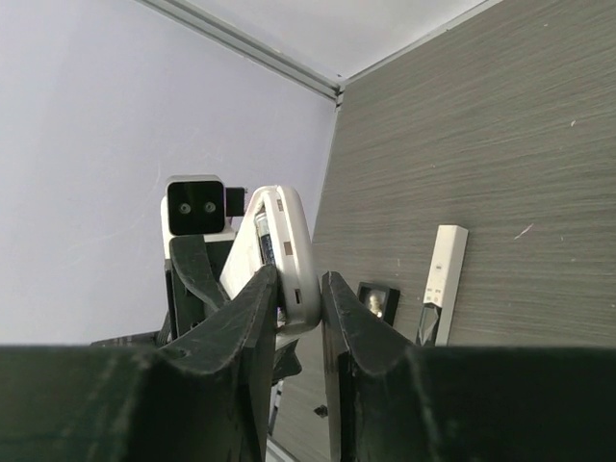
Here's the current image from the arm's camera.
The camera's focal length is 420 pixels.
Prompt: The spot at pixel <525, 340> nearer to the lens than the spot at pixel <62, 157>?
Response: Yes.

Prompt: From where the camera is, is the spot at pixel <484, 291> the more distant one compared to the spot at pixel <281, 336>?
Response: Yes.

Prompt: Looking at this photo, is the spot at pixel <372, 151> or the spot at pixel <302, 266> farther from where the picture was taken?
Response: spot at pixel <372, 151>

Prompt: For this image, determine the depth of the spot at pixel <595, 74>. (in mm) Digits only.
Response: 420

